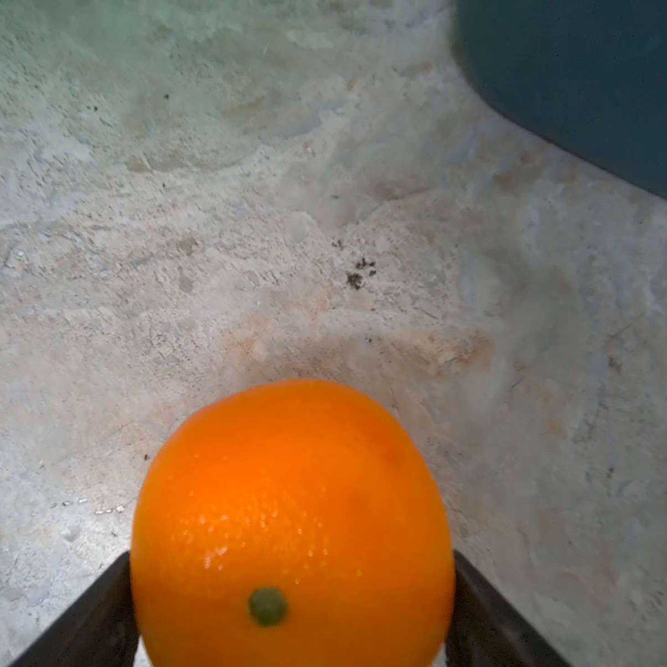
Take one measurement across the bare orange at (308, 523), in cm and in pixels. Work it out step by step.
Real size ≈ 6.4 cm
Edges: (133, 523), (447, 523)
Apparent size = 447 - 133 = 314 px
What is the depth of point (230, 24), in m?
0.14
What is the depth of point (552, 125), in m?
0.12
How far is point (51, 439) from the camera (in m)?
0.13
